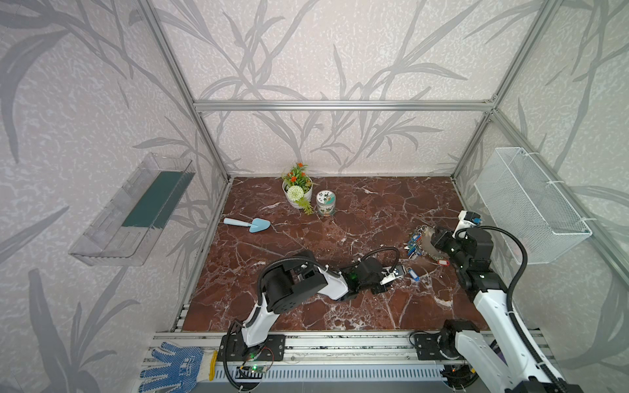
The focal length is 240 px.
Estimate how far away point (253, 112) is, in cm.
101.9
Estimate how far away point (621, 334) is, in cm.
57.2
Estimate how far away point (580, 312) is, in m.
0.66
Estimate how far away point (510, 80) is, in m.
0.89
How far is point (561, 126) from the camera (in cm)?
72.0
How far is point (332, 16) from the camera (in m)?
0.76
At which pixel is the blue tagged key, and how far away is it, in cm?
(411, 272), 91.0 cm
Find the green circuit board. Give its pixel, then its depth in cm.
(259, 368), 71.3 cm
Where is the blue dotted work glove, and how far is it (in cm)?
(187, 367), 70.5 cm
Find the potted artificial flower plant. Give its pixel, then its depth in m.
(298, 187), 0.967 m
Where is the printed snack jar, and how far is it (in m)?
(326, 199), 1.034 m
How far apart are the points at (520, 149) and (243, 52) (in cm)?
100.8
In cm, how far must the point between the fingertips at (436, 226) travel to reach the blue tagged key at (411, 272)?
21.1
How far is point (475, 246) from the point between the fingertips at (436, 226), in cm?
22.4
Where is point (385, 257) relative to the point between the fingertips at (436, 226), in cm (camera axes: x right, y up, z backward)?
-14.4, -13.8, -13.3
